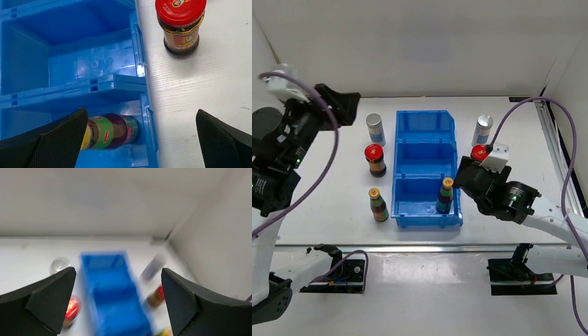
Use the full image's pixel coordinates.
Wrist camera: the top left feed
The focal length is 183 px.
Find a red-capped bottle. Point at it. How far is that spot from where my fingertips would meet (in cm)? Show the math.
Where the fingertips would meet: at (141, 113), depth ≈ 14.9 cm
Red-capped bottle: at (180, 18), depth ≈ 22.8 cm
Forward = object depth − fingertip depth = 22.8 − 14.9 = 7.9 cm
Right of the fingertips ≈ 4.6 cm
Down from the fingertips ≈ -11.0 cm
Straight-line distance = √(forward² + right² + down²) = √(7.9² + 4.6² + (-11.0)²) = 14.3 cm
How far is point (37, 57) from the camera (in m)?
0.378
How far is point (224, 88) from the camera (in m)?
0.335
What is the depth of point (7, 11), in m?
0.311
